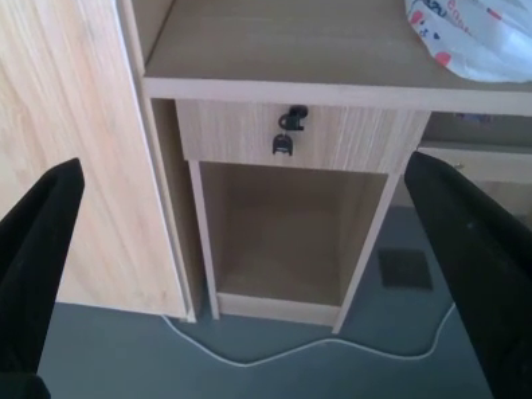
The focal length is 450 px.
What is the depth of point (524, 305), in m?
0.084
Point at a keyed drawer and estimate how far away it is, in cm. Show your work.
Pixel: (352, 139)
Edge pixels: (180, 128), (417, 143)
Apparent span = √((417 - 180)² + (143 - 128)²) = 237 px
Actual span ≈ 28.0 cm
Distance = focal length · actual span / apparent span = 450 · 28.0 / 237 = 53.2 cm
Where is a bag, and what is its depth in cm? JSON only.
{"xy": [521, 20], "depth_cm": 38.3}
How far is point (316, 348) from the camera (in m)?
0.954
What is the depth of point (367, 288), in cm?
102.6
